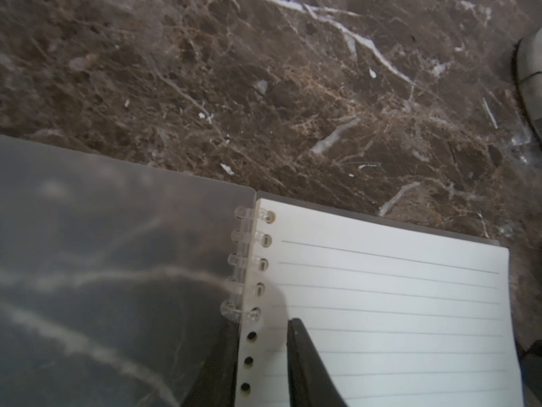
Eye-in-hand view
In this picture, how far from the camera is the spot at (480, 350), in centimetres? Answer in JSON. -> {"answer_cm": 14.1}
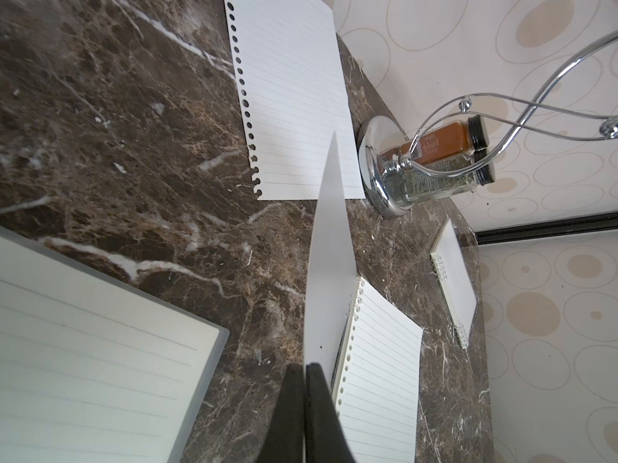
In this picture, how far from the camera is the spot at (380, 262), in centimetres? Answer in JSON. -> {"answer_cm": 35.6}
